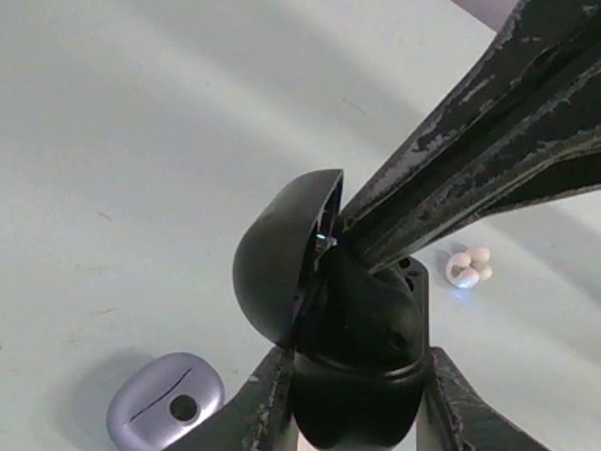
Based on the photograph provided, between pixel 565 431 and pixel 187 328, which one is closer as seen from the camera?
pixel 187 328

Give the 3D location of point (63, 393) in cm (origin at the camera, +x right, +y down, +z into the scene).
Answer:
(-12.3, 8.9, 36.2)

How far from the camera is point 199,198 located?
0.468m

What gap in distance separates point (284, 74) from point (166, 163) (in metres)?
0.148

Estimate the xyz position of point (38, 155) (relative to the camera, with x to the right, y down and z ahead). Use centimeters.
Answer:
(-16.3, -4.3, 44.6)

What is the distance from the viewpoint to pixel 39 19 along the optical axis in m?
0.515

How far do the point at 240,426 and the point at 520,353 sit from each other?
16.89 inches

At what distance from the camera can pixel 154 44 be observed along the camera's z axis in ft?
1.771

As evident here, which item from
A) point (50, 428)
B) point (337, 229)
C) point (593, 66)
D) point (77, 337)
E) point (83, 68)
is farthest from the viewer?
point (83, 68)

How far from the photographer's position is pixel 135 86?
1.664 ft

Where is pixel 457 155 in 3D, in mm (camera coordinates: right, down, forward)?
(26, -11, 109)

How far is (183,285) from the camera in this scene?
42.5cm

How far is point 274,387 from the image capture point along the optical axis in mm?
115

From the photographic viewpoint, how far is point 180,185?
18.43 inches

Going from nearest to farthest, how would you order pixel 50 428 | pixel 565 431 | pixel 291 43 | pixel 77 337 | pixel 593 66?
pixel 593 66, pixel 50 428, pixel 77 337, pixel 565 431, pixel 291 43

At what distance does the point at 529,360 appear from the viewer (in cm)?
48.1

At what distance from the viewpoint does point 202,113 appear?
515 mm

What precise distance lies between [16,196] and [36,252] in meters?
0.041

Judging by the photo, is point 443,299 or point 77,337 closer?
point 77,337

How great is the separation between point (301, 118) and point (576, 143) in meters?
0.457

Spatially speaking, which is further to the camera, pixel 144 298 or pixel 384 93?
pixel 384 93

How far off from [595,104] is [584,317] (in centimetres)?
48.1

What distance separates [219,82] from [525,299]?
29.3cm
